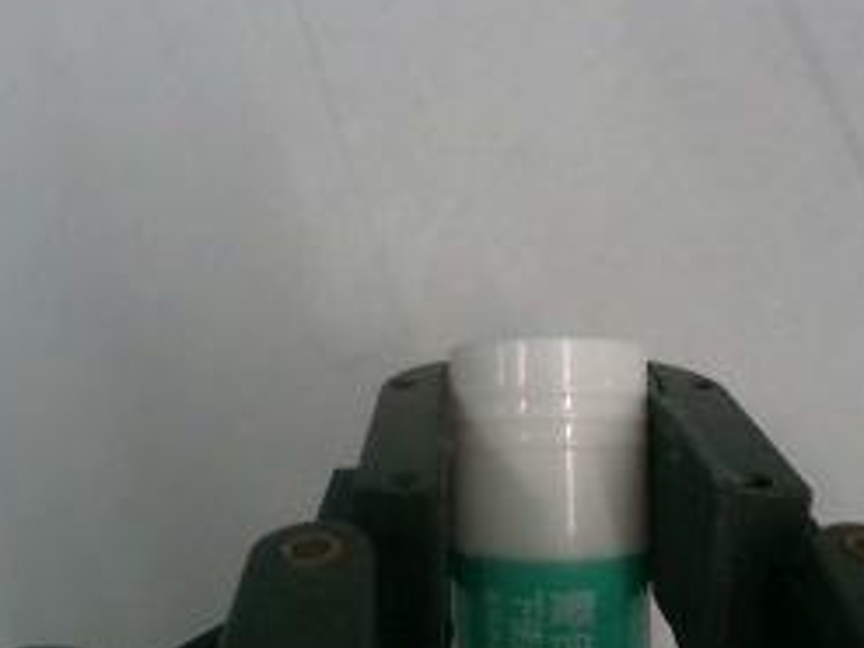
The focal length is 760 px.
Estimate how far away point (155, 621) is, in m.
0.130
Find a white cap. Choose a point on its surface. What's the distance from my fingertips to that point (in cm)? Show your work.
Where the fingertips would meet: pixel (538, 428), depth ~ 11.2 cm
White cap: pixel (550, 492), depth ~ 8.6 cm
Ahead = object depth - fingertip depth = 8.6 - 11.2 = -2.6 cm
Right of the fingertips ~ -0.1 cm
Down from the fingertips ~ 0.6 cm
Distance = sqrt(ahead**2 + right**2 + down**2) = sqrt((-2.6)**2 + (-0.1)**2 + 0.6**2) = 2.7 cm
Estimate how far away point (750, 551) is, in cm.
7.1
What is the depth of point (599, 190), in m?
0.144
